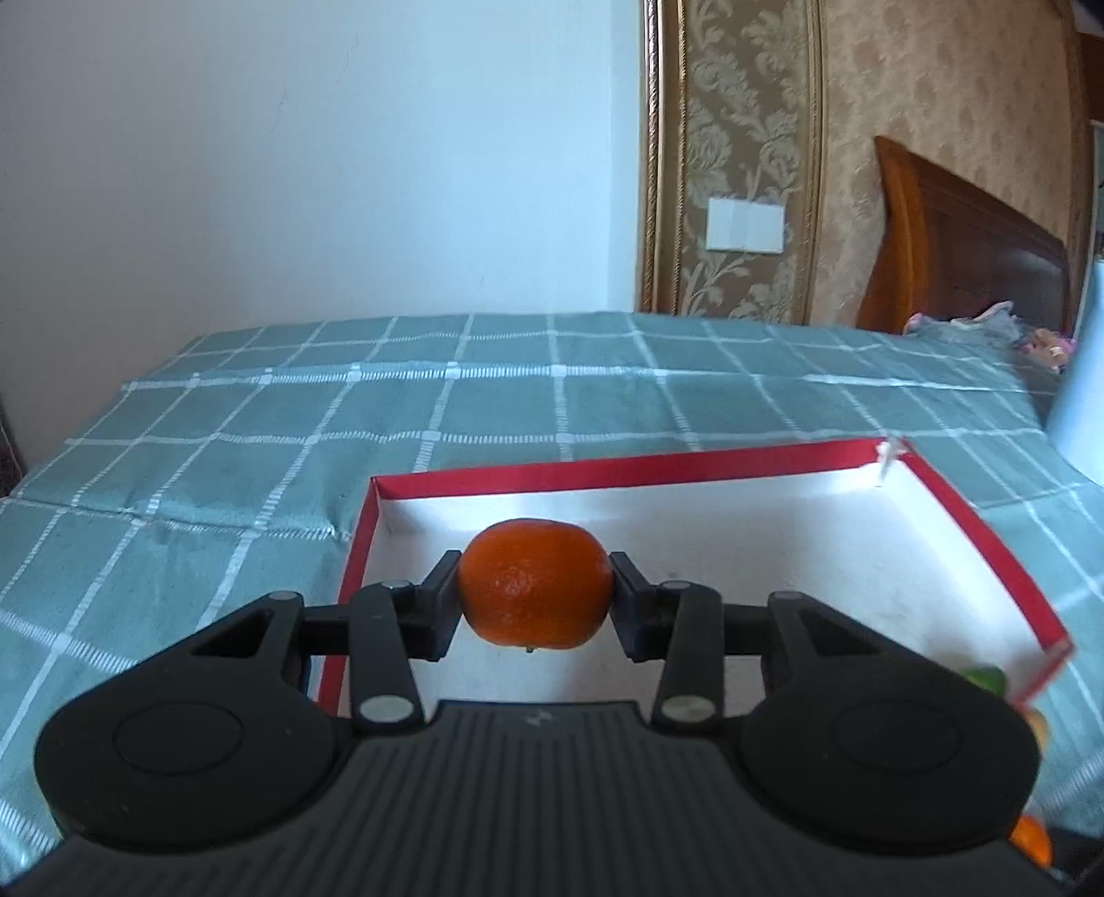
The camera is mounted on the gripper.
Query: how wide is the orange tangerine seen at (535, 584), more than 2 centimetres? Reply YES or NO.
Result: YES
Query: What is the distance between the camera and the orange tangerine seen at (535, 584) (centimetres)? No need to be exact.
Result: 12 centimetres
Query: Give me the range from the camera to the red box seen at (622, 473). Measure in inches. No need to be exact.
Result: 10 inches
